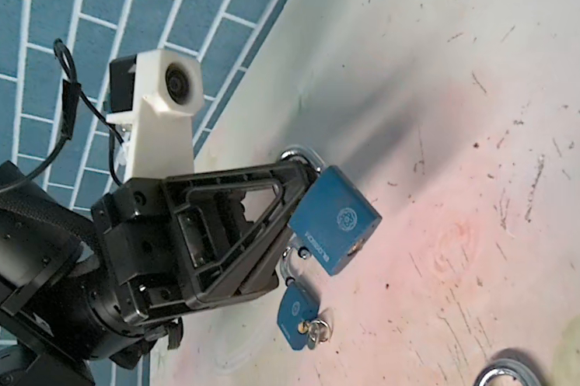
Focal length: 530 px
Q: To grasp the padlock near <335, 218>, what opening width is needed?
A: Approximately 0.03 m.
